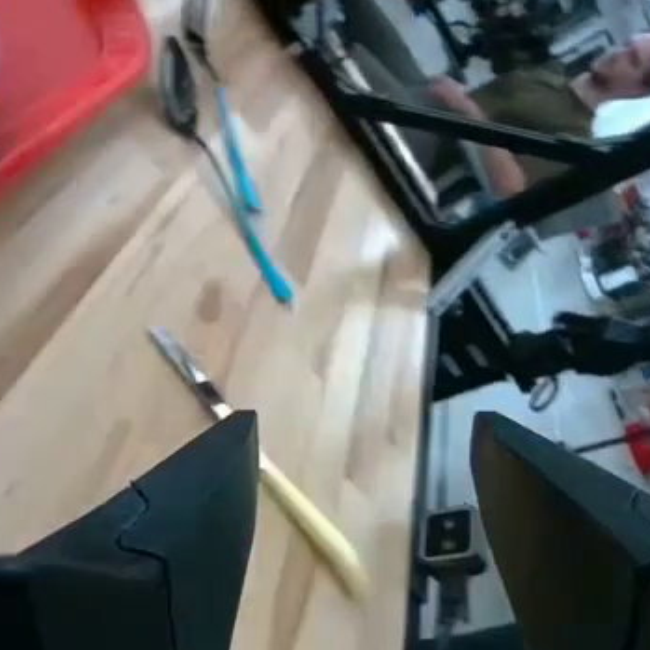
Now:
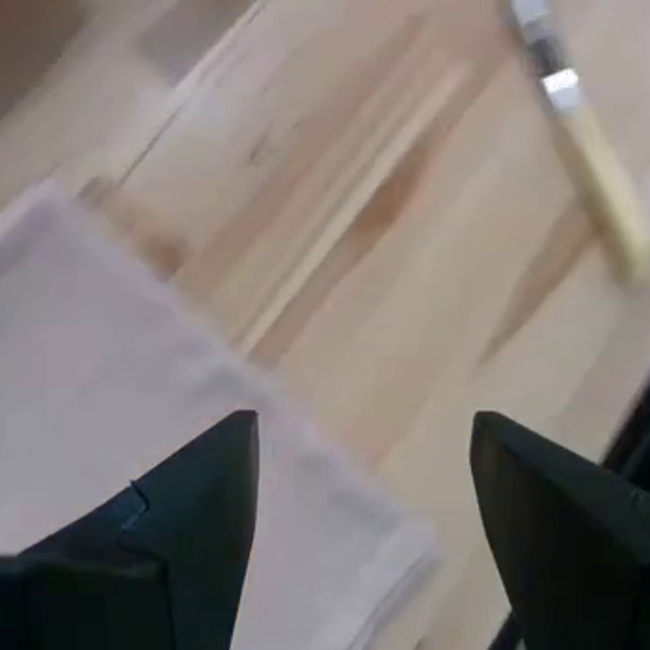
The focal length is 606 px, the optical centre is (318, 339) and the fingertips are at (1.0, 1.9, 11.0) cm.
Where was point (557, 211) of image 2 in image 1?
[284, 547]
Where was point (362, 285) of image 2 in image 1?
out of view
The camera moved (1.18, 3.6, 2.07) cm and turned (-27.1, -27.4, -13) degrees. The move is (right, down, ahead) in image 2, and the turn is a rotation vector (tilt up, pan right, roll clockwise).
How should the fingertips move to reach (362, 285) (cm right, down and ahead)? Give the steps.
Same point in image 1: out of view, so can't triangulate
Depth by eye ~ 26.6 cm
Right of the camera = (x - centre x) * depth / focal length = (362 - 318) * 26.6 / 606 = 1.9 cm
Down from the camera = (y - centre y) * depth / focal length = (285 - 339) * 26.6 / 606 = -2.4 cm
Offset = (right, down, depth) - fingertips = (1.9, -2.4, 26.6) - (1.0, 1.9, 11.0) = (0.9, -4.3, 15.6) cm
Is that point where the fingertips would close? no
